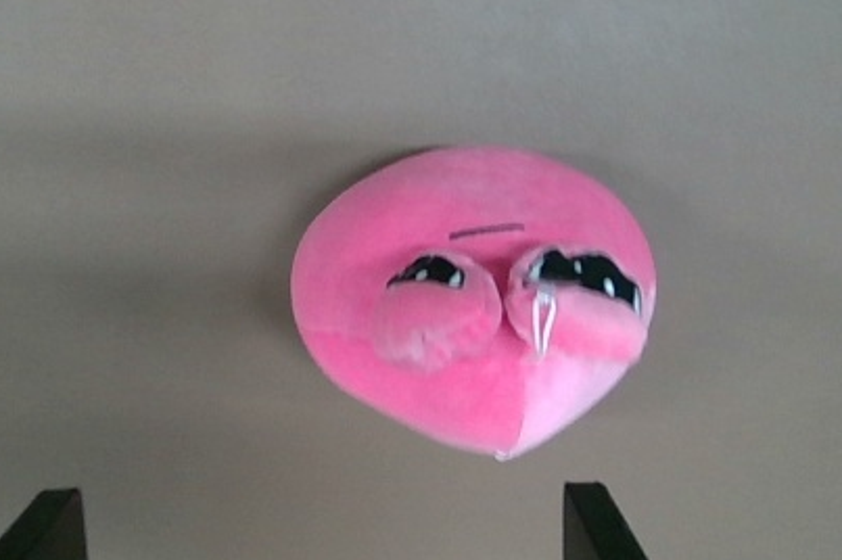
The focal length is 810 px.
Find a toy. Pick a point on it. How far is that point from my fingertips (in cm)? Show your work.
Where the fingertips would meet: pixel (325, 496), depth ≈ 16.4 cm
Toy: pixel (469, 304), depth ≈ 29.9 cm
Forward = object depth - fingertip depth = 29.9 - 16.4 = 13.5 cm
Right of the fingertips ≈ 4.4 cm
Down from the fingertips ≈ -2.2 cm
Total distance = sqrt(forward^2 + right^2 + down^2) = sqrt(13.5^2 + 4.4^2 + (-2.2)^2) = 14.4 cm
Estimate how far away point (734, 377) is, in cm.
49.6
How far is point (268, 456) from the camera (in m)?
0.520
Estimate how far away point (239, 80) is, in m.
0.478
